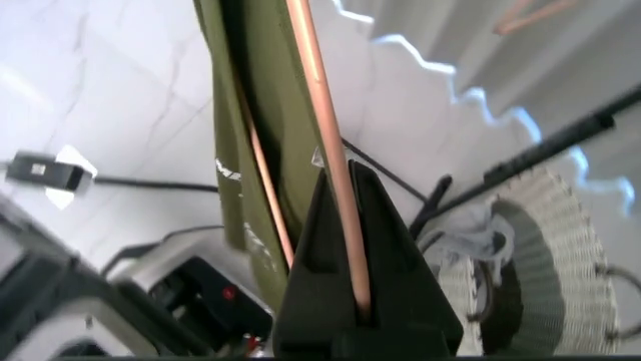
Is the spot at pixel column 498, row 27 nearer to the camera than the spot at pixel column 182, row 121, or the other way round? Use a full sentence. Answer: Looking at the spot at pixel column 182, row 121 and the spot at pixel column 498, row 27, what sits nearer the lens is the spot at pixel column 498, row 27.
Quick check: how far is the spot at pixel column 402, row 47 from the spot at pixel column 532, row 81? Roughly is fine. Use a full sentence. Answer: The distance of the spot at pixel column 402, row 47 from the spot at pixel column 532, row 81 is about 20 inches.
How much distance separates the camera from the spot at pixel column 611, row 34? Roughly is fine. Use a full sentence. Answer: The spot at pixel column 611, row 34 lies at roughly 34 inches from the camera.
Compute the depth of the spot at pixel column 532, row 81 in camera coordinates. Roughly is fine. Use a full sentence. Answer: By my estimate, the spot at pixel column 532, row 81 is 43 inches from the camera.
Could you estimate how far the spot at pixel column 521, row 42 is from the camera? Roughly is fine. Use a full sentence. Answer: The z-distance from the camera to the spot at pixel column 521, row 42 is 40 inches.
